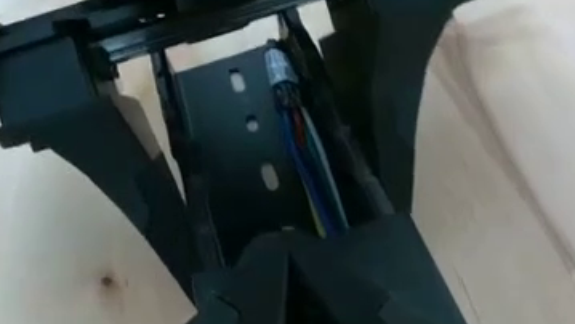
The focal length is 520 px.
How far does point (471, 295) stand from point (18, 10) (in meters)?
0.29

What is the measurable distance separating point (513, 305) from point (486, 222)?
0.03 m

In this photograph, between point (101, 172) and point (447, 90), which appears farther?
point (447, 90)

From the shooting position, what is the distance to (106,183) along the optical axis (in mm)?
132

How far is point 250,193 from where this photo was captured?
0.14 m

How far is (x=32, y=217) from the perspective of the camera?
207 millimetres

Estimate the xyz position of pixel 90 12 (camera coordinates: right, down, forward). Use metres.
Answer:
(-0.048, -0.036, 0.120)

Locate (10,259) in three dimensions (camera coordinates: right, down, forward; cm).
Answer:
(-11.2, 3.9, 19.8)

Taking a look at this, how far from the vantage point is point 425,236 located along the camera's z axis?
0.17 meters

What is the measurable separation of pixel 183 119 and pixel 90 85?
3.6 cm

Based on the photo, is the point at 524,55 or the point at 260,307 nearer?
the point at 260,307

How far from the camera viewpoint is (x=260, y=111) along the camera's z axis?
0.15 m

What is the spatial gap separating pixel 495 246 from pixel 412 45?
71 mm

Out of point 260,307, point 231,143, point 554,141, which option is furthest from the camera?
point 554,141

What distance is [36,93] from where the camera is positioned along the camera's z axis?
0.12m

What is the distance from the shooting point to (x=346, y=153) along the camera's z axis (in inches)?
5.61

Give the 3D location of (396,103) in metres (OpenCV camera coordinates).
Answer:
(0.030, -0.016, 0.149)

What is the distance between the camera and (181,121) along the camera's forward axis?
0.15 m

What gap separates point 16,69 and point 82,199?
0.10 metres

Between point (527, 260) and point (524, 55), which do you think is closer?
point (527, 260)

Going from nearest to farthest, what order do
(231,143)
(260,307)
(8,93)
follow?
(260,307)
(8,93)
(231,143)

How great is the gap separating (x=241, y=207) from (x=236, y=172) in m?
0.01

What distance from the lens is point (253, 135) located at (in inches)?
5.86
